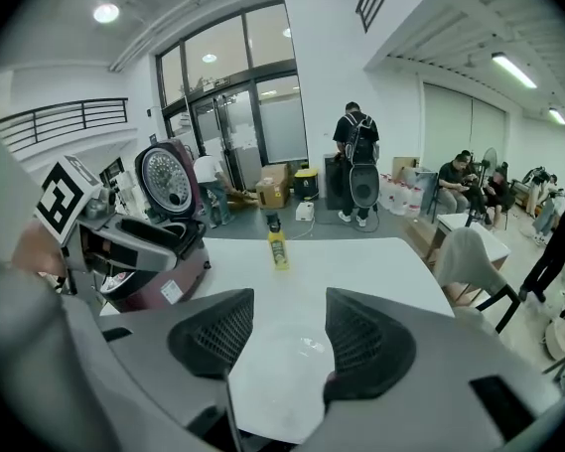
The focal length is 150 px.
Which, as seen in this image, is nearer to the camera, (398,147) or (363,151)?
(363,151)

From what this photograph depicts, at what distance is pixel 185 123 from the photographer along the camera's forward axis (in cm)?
280.9

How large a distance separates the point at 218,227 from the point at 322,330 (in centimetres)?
247.7

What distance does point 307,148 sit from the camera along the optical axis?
2.621 meters

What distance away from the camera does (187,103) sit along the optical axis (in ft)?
8.094

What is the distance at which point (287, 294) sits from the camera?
0.408m

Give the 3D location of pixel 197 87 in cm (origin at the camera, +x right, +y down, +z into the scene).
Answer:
(-196.3, -302.4, 231.8)

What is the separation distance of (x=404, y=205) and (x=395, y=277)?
2.234 metres

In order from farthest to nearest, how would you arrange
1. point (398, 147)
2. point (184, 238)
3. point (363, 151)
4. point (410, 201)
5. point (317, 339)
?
1. point (398, 147)
2. point (410, 201)
3. point (363, 151)
4. point (184, 238)
5. point (317, 339)

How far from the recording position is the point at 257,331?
0.326 m

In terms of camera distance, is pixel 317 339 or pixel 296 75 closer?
pixel 317 339

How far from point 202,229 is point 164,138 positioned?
4257mm

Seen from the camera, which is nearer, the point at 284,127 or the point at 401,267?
the point at 401,267

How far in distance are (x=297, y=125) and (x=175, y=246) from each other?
312.0 centimetres

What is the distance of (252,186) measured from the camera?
3465 mm

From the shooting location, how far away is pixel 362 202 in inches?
55.07

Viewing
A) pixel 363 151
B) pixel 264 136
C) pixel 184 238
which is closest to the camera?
pixel 184 238

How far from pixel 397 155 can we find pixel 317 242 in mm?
2964

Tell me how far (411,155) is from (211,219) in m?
3.958

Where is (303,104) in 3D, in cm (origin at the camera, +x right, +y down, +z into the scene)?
(35.7, -217.1, 219.9)

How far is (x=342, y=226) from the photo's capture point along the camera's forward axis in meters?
1.933

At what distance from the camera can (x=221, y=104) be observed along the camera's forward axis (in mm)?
2519

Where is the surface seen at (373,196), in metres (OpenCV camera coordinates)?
(0.936, -0.296, 1.365)
